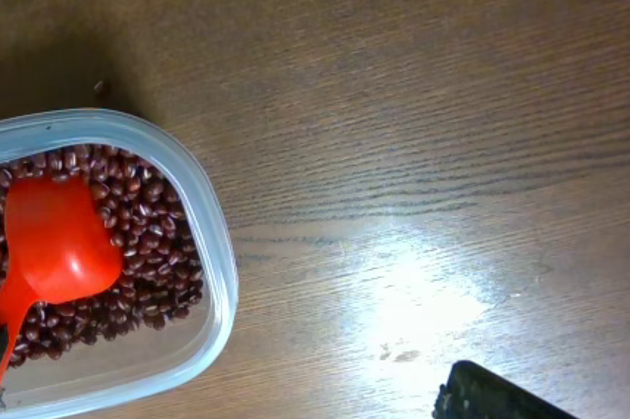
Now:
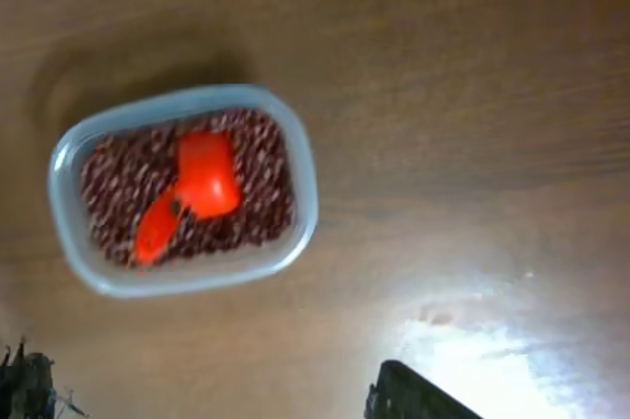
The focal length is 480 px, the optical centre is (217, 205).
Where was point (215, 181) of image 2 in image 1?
[72, 257]
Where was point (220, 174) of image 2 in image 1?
[78, 246]
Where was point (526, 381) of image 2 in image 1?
hidden
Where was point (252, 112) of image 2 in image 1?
[117, 149]
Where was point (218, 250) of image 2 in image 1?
[100, 337]
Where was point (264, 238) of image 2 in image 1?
[166, 316]
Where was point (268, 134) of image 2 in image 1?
[150, 177]
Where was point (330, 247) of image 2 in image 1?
[263, 286]
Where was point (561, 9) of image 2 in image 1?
out of view
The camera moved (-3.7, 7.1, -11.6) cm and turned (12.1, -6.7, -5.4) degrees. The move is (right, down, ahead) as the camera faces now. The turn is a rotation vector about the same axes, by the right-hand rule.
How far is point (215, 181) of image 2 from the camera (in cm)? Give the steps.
Match in image 1: (72, 257)
Lens distortion: small
Corrected for the turn = (72, 257) rotated by (-12.1, 6.7, 5.4) degrees = (118, 349)
Disparity in y = 349 - 181 = 168 px
Pixels from centre = 349 - 205 = 144 px
Depth = (focal length × move down - pixels from centre × move ahead) / disparity = (480 × 7.1 - 144 × (-11.6)) / 168 = (3408 - (-1670.4)) / 168 = 5078.4 / 168 = 30.2 cm
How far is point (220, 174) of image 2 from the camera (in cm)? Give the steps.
Match in image 1: (78, 246)
Lens distortion: small
Corrected for the turn = (78, 246) rotated by (-12.1, 6.7, 5.4) degrees = (125, 338)
Disparity in y = 338 - 174 = 164 px
Pixels from centre = 338 - 205 = 133 px
Depth = (focal length × move down - pixels from centre × move ahead) / disparity = (480 × 7.1 - 133 × (-11.6)) / 164 = (3408 - (-1542.8)) / 164 = 4950.8 / 164 = 30.2 cm
